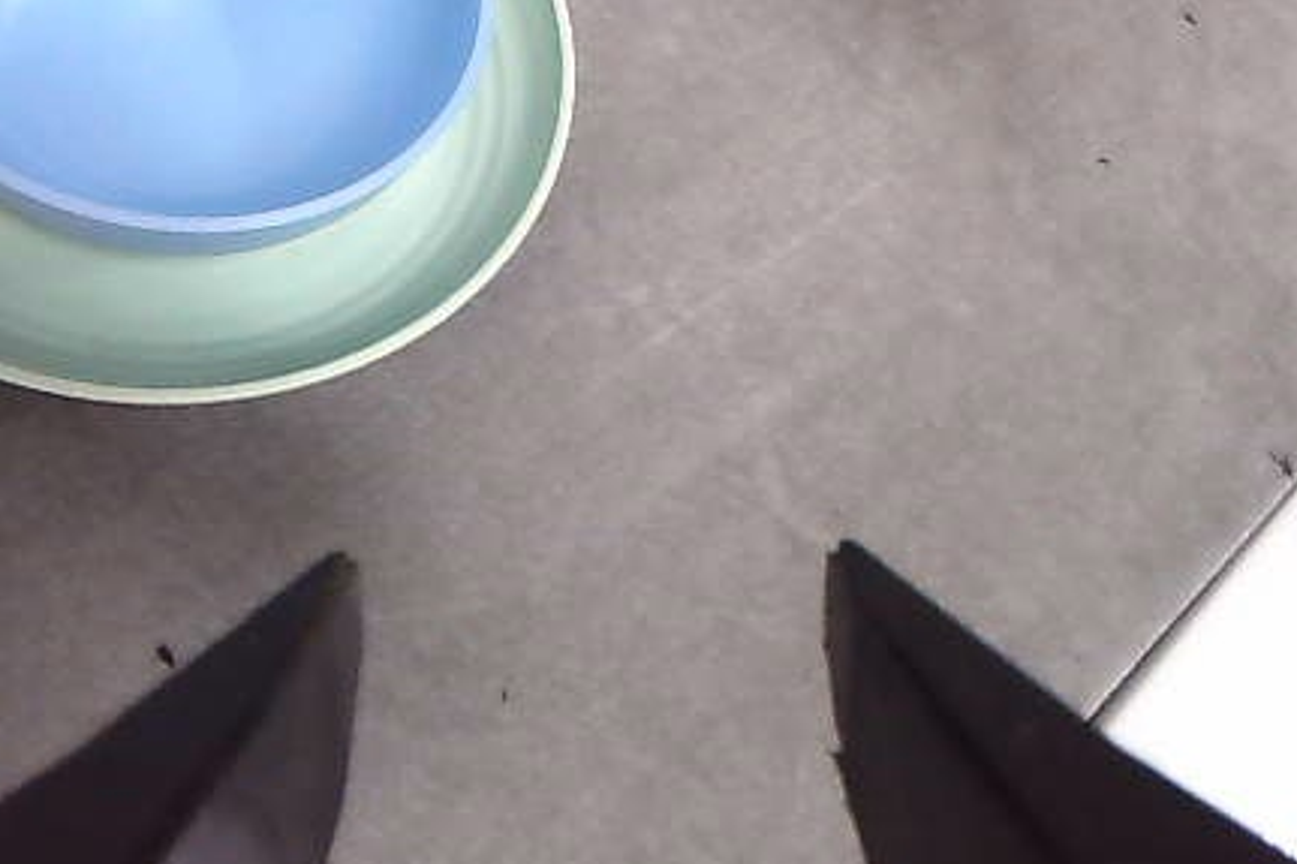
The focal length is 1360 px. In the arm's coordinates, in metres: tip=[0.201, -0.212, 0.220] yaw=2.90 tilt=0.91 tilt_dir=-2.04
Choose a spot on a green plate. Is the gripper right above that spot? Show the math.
Green plate: pixel (37, 305)
Going straight down, the gripper lands at: (346, 857)
Error right in the image ≈ -0.080 m
Error up in the image ≈ 0.109 m
Image right, in the arm's axes = (cos(yaw), sin(yaw)) = (cos(2.90), sin(2.90)) = (-0.971, 0.239)
Image up, in the arm's axes = (-sin(yaw), cos(yaw)) = (-0.239, -0.971)
Move = error right · image right + error up · image up = -0.080 · (-0.971, 0.239) + 0.109 · (-0.239, -0.971) = (0.052, -0.125) m
New position = tip + move = (0.201, -0.212) + (0.052, -0.125) = (0.253, -0.337) m
Distance to move = √(0.052² + (-0.125)²) = 0.135 m
Lined up (within 0.02 m)? 0.135 ≥ 0.02, so no
